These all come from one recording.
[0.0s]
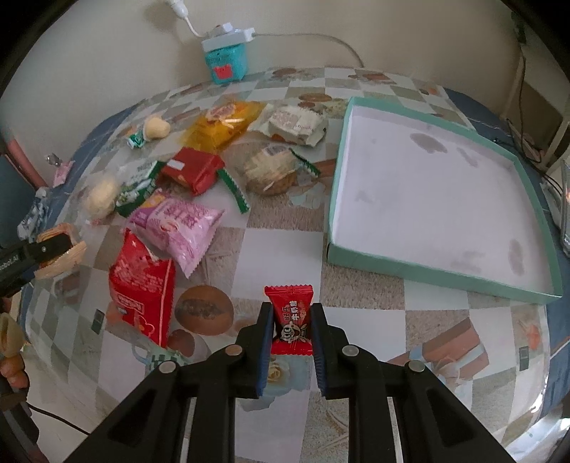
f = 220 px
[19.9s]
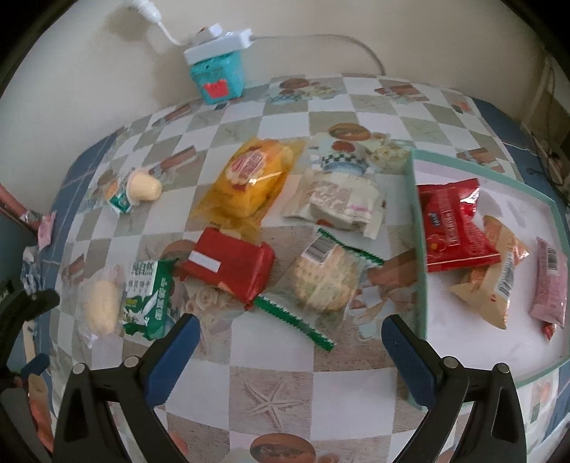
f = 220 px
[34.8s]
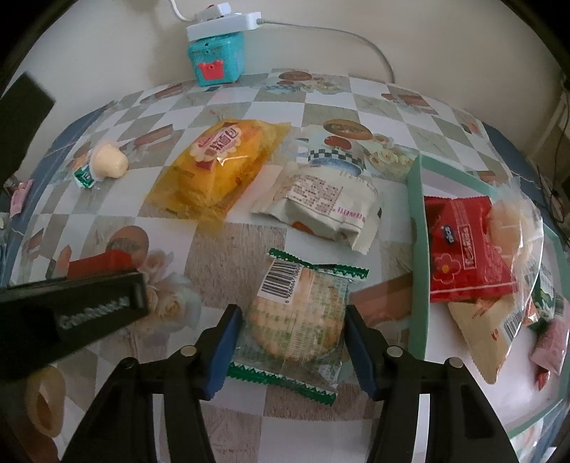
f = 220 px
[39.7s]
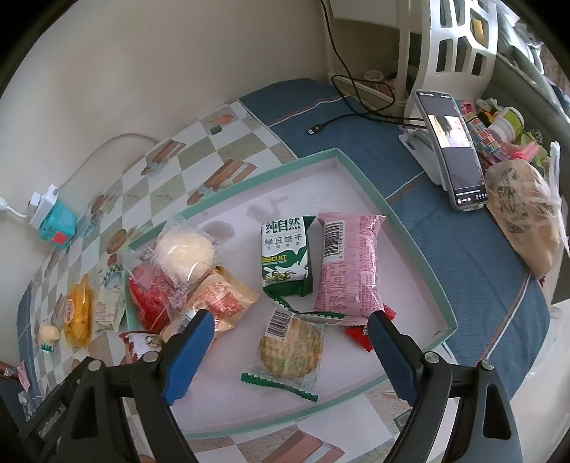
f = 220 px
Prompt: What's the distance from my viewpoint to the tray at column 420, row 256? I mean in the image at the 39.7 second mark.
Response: roughly 0.167 m

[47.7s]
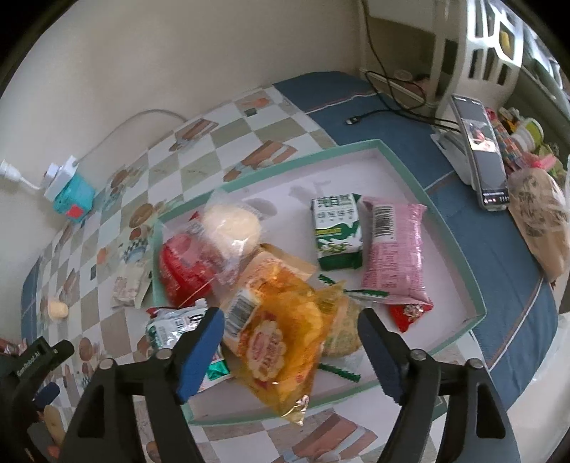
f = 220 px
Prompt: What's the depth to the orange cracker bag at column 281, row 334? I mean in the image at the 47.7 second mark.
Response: roughly 0.124 m

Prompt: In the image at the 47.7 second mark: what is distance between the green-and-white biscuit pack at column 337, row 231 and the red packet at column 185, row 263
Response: roughly 0.133 m

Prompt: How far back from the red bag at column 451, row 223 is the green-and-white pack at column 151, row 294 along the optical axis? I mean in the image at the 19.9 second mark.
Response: roughly 0.025 m

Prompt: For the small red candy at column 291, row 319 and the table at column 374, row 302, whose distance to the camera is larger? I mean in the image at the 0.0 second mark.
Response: the table

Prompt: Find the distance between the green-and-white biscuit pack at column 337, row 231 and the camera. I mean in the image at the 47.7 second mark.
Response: roughly 0.187 m

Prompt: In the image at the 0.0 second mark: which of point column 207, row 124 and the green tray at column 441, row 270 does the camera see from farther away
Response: point column 207, row 124

